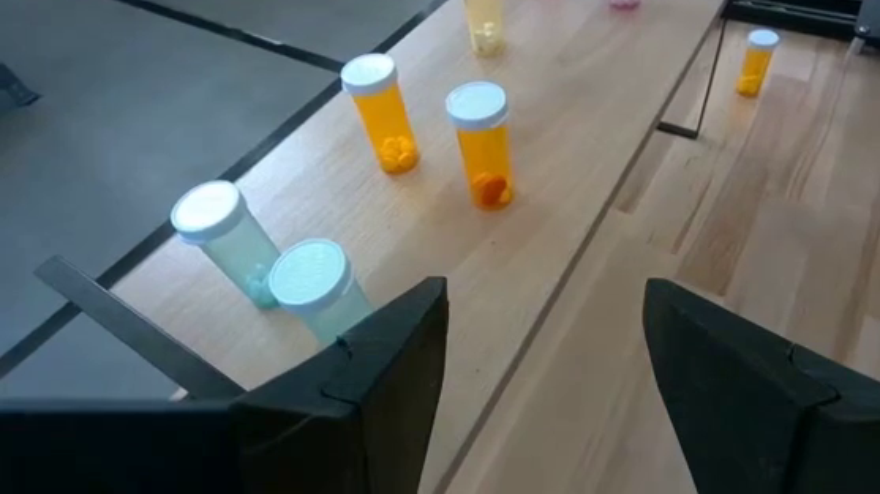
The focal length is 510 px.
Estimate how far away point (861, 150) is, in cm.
44.3
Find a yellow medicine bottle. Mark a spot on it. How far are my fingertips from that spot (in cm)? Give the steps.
Where the fingertips would meet: at (556, 303), depth ≈ 11.0 cm
Yellow medicine bottle: at (370, 70), depth ≈ 24.5 cm
Ahead = object depth - fingertip depth = 24.5 - 11.0 = 13.5 cm
Right of the fingertips ≈ -7.6 cm
Down from the fingertips ≈ -8.8 cm
Distance = sqrt(ahead^2 + right^2 + down^2) = sqrt(13.5^2 + (-7.6)^2 + (-8.8)^2) = 17.8 cm
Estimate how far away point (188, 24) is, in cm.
248.3
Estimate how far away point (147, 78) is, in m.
2.199
